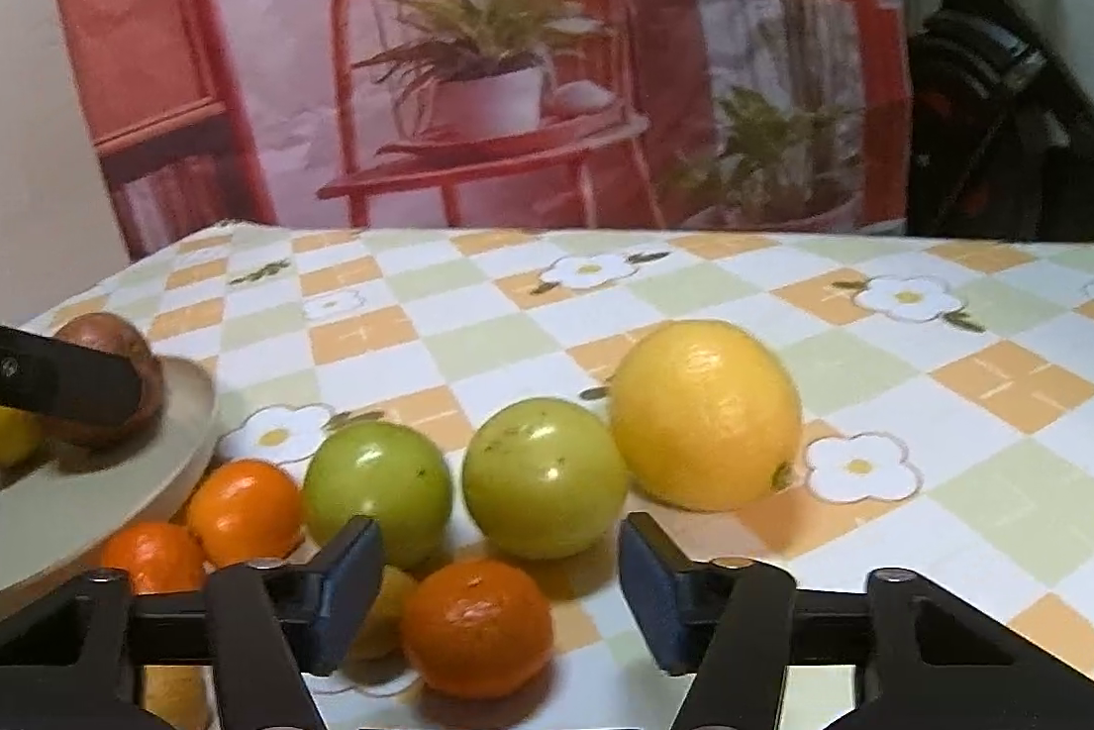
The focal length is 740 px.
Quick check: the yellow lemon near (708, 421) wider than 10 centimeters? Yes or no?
no
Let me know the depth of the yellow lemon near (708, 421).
19.4 centimeters
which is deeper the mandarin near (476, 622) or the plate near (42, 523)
the plate
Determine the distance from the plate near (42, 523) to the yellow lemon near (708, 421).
26.4 centimeters
